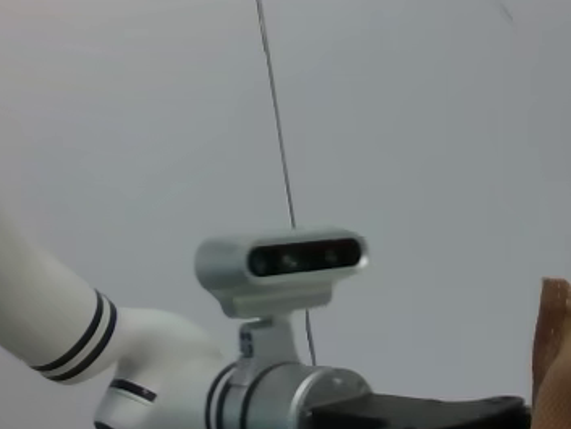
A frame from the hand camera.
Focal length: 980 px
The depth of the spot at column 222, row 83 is 886 mm.
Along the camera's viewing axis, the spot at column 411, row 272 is 920 mm out.
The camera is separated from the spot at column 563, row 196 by 943 mm.
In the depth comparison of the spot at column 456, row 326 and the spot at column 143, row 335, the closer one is the spot at column 143, row 335.
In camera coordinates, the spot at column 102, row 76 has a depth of 869 mm.
